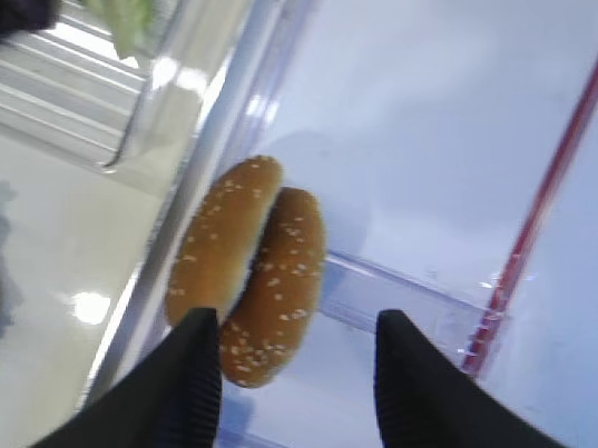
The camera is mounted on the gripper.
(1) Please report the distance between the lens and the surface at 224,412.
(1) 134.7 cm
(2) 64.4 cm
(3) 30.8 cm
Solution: (3) 30.8 cm
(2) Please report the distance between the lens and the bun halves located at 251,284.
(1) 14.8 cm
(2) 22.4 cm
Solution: (2) 22.4 cm
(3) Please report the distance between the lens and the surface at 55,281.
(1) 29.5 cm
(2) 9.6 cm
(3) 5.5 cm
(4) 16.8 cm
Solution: (1) 29.5 cm
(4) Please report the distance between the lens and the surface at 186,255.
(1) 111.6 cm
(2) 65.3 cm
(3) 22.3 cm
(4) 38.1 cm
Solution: (3) 22.3 cm
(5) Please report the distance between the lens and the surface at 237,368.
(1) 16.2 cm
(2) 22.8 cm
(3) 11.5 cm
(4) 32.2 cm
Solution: (2) 22.8 cm
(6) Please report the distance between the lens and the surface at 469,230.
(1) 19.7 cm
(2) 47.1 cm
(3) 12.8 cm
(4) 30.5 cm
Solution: (4) 30.5 cm
